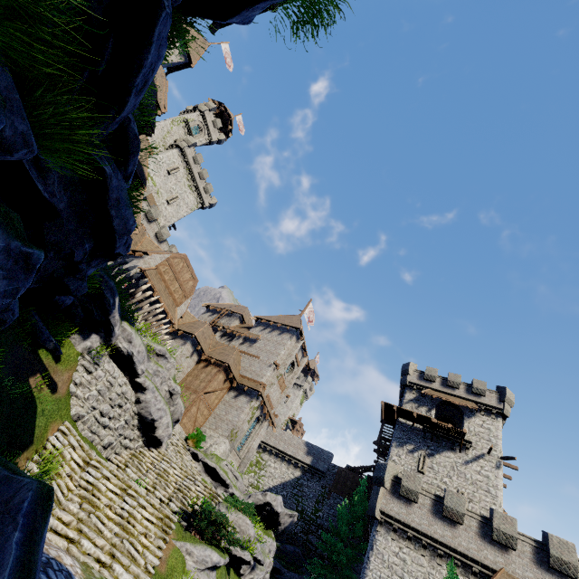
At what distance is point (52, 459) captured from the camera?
29.1 ft

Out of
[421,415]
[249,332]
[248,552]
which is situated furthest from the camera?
[249,332]

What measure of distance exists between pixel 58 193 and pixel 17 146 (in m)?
2.20

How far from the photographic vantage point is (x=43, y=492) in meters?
4.34

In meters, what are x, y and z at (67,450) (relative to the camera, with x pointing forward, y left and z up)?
(9.87, 7.57, -5.47)

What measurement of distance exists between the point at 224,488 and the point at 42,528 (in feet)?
75.2

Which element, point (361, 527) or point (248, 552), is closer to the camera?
point (248, 552)

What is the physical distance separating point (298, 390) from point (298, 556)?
1720 inches

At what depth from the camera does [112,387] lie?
12953 millimetres

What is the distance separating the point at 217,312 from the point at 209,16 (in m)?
38.0

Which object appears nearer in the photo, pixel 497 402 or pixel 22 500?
pixel 22 500

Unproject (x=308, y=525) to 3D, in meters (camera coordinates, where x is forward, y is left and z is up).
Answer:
(33.09, -2.12, -26.94)

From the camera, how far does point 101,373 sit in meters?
12.4

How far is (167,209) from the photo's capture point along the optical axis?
46.2 meters

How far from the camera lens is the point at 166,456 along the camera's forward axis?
53.4 feet

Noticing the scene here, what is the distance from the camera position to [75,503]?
29.2ft

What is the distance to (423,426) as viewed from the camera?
31469 millimetres

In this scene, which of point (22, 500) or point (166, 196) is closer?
point (22, 500)

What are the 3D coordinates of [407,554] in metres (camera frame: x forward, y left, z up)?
(20.14, -8.21, -18.41)

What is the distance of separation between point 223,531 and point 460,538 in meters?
18.1

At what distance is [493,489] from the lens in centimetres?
2639

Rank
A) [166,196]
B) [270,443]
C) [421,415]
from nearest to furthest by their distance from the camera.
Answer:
[421,415] < [270,443] < [166,196]

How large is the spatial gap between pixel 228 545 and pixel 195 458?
11.4 meters
